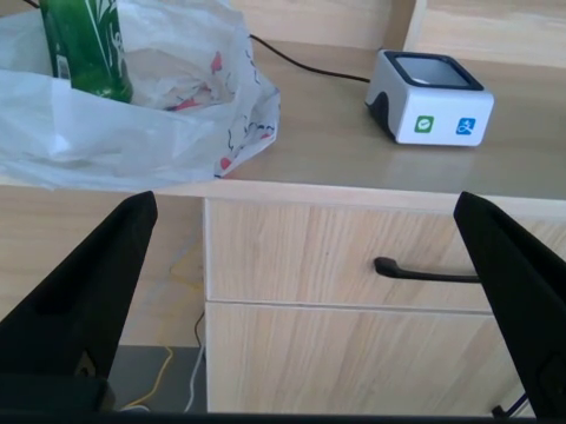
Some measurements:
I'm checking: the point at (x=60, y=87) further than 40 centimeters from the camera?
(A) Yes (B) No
(B) No
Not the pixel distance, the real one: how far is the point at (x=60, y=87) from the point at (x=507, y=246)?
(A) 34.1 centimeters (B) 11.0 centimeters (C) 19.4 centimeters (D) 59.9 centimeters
(C) 19.4 centimeters
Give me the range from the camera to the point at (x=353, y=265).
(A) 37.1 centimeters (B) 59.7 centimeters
(A) 37.1 centimeters
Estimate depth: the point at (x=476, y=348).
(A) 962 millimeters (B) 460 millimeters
(B) 460 millimeters
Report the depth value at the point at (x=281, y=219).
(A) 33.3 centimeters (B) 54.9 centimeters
(A) 33.3 centimeters
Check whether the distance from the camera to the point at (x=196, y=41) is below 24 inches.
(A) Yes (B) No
(A) Yes
